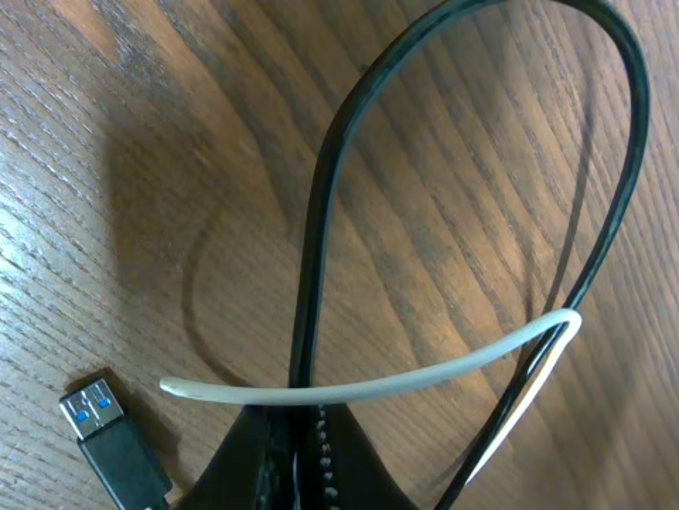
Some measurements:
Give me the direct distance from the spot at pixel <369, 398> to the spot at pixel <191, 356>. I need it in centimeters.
7 cm

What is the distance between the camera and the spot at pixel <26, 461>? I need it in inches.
5 in

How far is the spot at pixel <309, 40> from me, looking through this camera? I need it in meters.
0.12 m

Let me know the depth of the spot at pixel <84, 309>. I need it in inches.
4 in

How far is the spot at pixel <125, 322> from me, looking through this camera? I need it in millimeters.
120 mm

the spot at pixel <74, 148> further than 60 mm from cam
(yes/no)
yes

